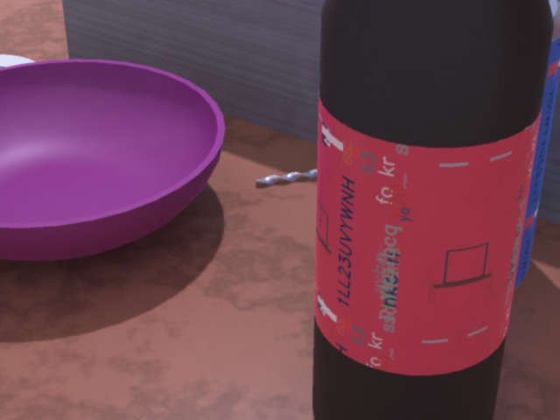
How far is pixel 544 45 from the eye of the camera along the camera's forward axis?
257 mm

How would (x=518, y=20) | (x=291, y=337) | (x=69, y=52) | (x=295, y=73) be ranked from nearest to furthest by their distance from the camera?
(x=518, y=20), (x=291, y=337), (x=295, y=73), (x=69, y=52)

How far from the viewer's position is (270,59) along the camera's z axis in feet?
1.594

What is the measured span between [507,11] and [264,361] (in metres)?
0.165

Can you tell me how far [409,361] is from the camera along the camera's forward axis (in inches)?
11.65

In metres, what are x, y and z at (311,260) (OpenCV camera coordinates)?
(0.013, 0.020, 0.414)

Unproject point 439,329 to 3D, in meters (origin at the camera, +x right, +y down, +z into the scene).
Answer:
(0.045, 0.033, 0.289)

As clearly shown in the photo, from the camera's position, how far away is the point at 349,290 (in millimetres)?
292

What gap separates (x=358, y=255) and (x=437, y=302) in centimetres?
2.5

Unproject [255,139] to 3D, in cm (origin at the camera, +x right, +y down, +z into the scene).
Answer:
(-1.2, -3.4, 49.7)

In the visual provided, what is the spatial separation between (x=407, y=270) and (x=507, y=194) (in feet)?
0.110

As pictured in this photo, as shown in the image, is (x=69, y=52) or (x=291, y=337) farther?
(x=69, y=52)

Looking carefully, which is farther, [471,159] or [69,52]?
[69,52]

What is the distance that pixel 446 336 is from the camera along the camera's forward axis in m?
0.291

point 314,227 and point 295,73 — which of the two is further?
point 295,73

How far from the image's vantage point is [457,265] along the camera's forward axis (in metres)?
0.278

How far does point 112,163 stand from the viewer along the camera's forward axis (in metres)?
0.470

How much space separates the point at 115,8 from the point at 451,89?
0.316 metres

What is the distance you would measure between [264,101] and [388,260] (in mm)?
233

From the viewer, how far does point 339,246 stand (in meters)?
0.289

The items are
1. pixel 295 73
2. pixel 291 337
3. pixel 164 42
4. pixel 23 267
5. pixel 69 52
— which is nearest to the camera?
pixel 291 337

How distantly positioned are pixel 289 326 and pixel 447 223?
0.404 ft

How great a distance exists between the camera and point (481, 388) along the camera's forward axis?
0.312m
